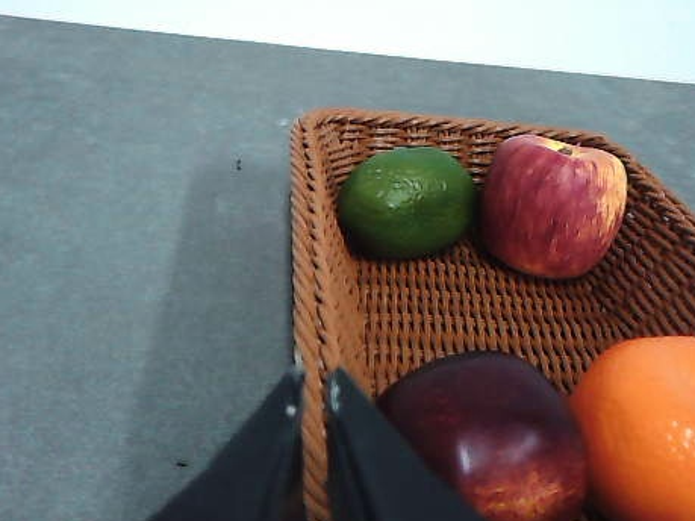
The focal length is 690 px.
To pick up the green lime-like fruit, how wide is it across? around 7.1 centimeters
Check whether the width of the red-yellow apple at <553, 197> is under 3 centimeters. no
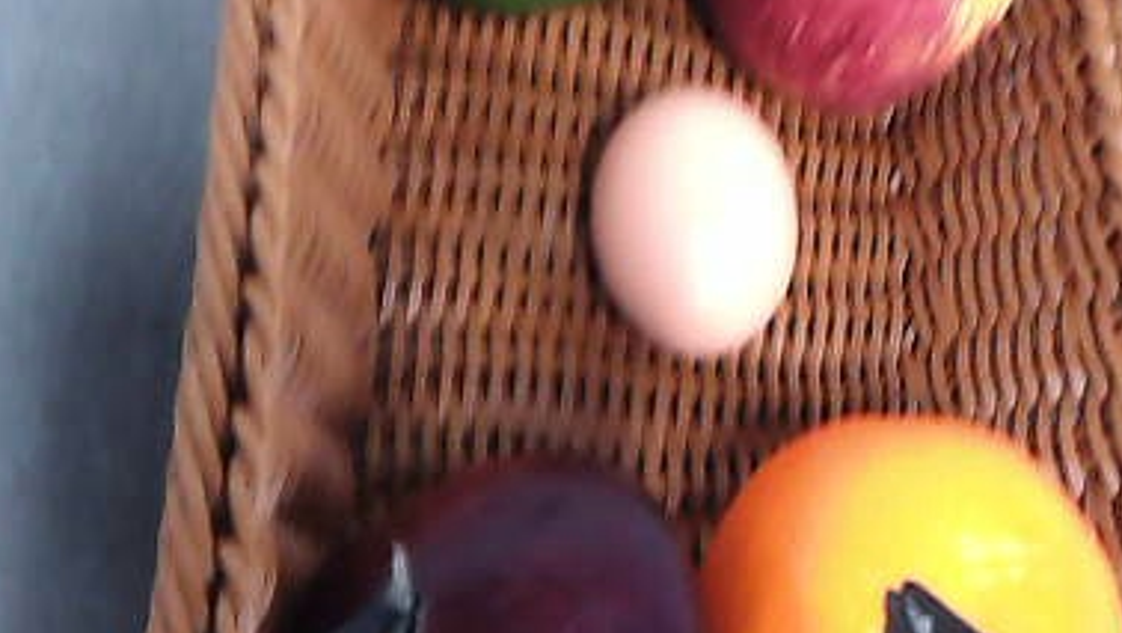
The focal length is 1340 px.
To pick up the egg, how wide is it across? around 4.2 centimeters
